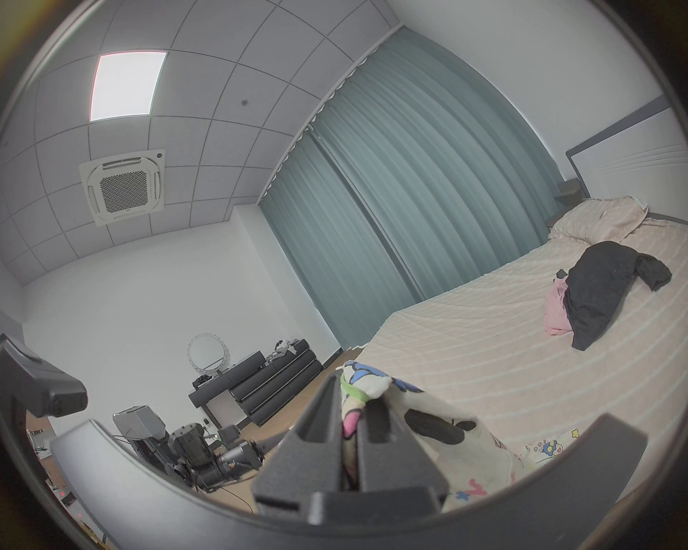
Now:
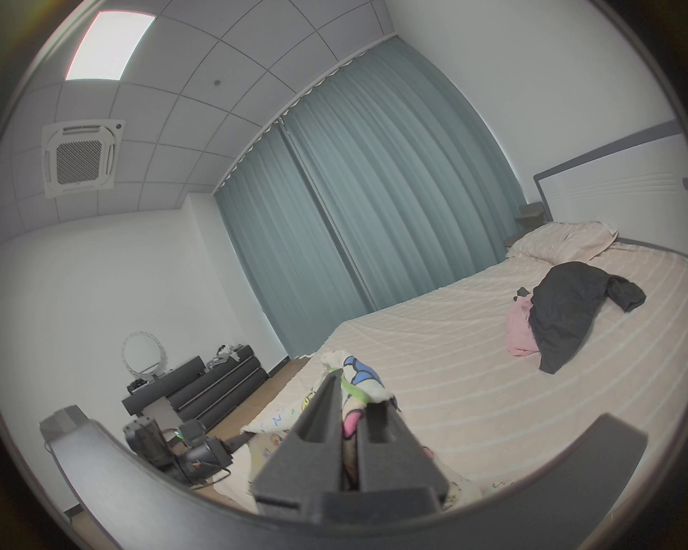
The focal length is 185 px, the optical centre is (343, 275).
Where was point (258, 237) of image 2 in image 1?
[305, 240]
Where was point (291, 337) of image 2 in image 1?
[344, 330]
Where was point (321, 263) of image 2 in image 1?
[368, 258]
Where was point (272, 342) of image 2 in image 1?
[326, 336]
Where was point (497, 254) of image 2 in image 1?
[540, 235]
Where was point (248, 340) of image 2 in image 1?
[304, 335]
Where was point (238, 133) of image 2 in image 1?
[273, 145]
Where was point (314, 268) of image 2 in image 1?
[361, 264]
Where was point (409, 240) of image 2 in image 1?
[451, 229]
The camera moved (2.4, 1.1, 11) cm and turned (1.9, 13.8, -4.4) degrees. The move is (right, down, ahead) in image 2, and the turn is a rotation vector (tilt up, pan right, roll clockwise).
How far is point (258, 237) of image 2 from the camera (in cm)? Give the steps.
In image 1: (305, 240)
Lens distortion: small
With the camera's turn undone = (305, 240) rotated by (-1.9, -13.8, 4.4) degrees = (258, 239)
Disparity in y = 239 - 237 = 2 px, too small to triangulate
Depth ≈ 227.9 cm
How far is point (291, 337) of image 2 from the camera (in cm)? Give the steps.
In image 1: (344, 330)
Lens distortion: small
With the camera's turn undone = (344, 330) rotated by (-1.9, -13.8, 4.4) degrees = (294, 337)
Disparity in x = 294 - 291 = 3 px, too small to triangulate
Depth ≈ 242.5 cm
